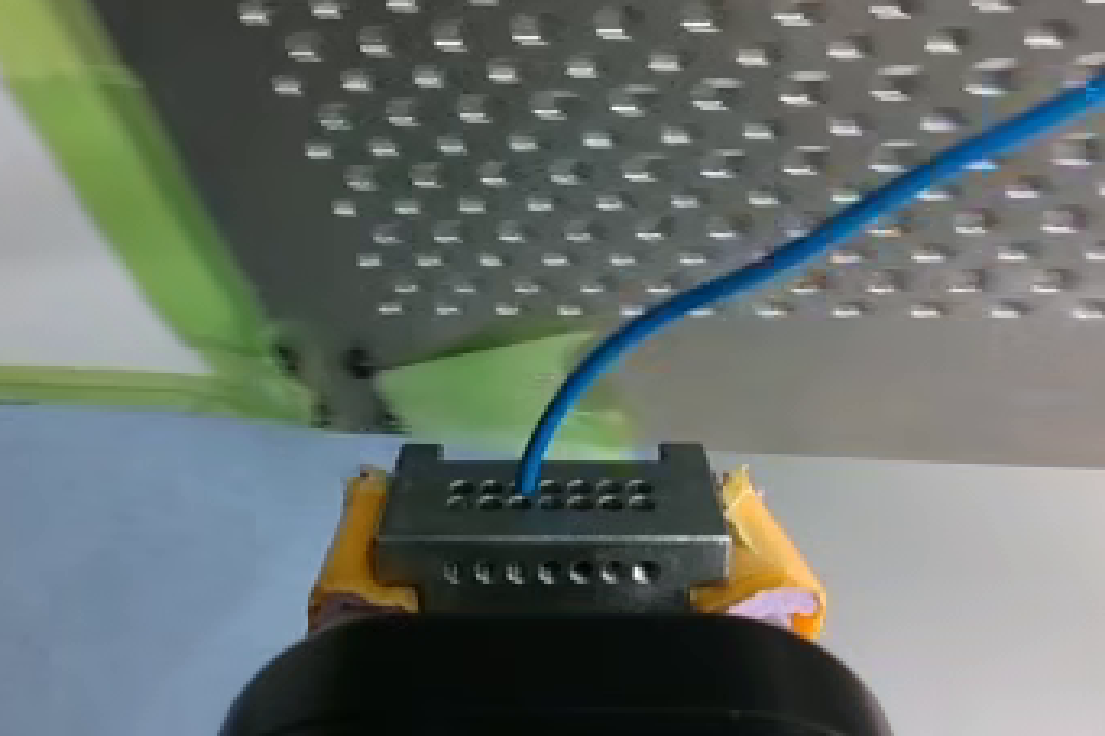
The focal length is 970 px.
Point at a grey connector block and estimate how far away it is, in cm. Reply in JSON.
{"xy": [555, 520], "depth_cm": 11.3}
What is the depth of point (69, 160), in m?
0.299
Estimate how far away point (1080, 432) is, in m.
0.292
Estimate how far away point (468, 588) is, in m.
0.112
